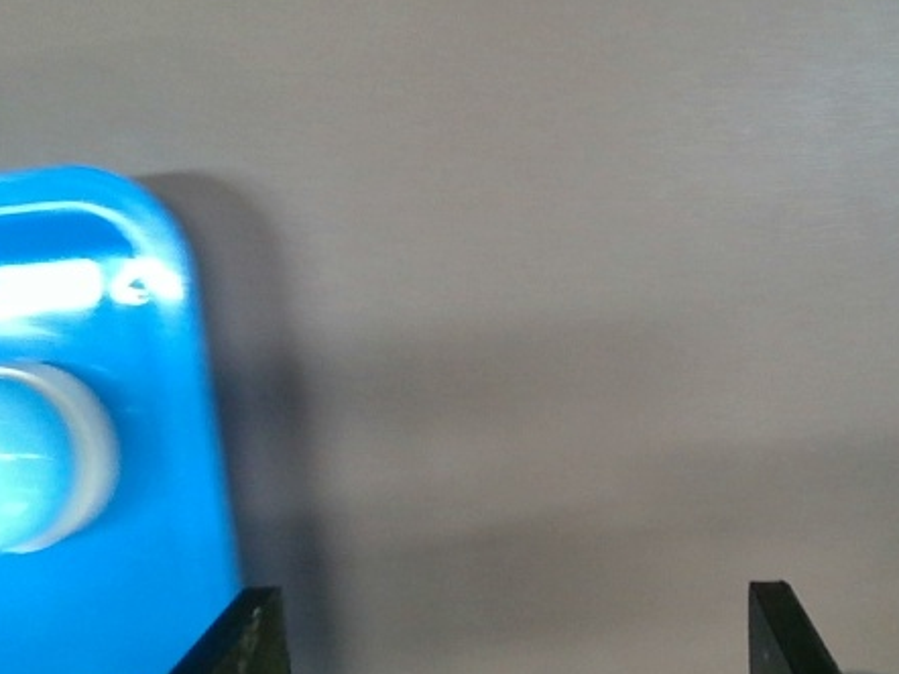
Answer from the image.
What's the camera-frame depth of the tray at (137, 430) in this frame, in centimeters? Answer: 27.2
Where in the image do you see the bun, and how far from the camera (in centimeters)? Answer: not visible
